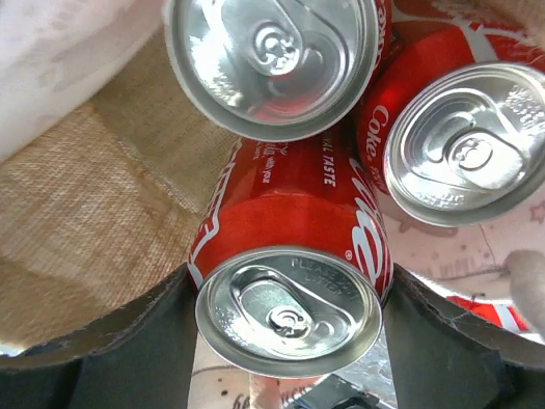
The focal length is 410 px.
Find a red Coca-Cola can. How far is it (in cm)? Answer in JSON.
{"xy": [290, 265], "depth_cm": 10.9}
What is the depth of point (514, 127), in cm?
11.4
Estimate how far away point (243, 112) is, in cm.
11.4
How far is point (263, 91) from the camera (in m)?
0.110
